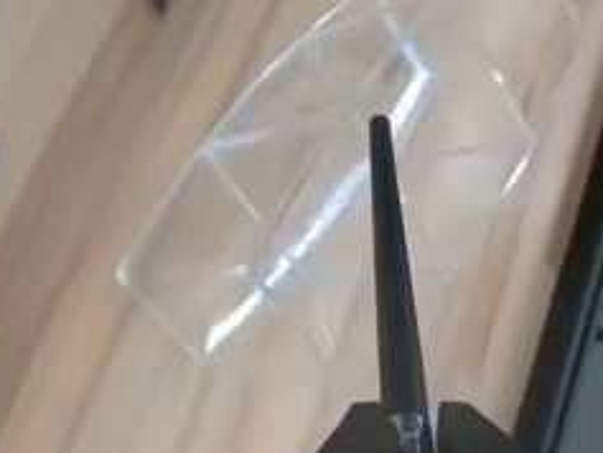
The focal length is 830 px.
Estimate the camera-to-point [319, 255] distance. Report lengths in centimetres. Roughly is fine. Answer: I'd estimate 34 cm.
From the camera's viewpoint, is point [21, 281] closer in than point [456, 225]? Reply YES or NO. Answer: YES.
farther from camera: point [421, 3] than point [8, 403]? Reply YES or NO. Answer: YES.
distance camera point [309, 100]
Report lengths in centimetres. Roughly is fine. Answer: 34 cm from the camera.
